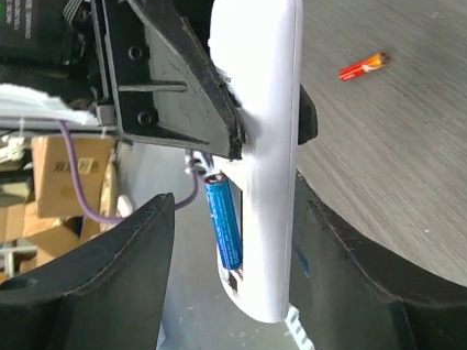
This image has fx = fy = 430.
Along the tool's pointing axis, how far past the tip is the blue battery at (219, 194)?
a. 1.8 cm
b. 17.1 cm
c. 8.0 cm
d. 3.8 cm
Answer: a
Lateral offset, tool tip to the blue battery at (219, 194)?
Answer: left: 0.8 cm
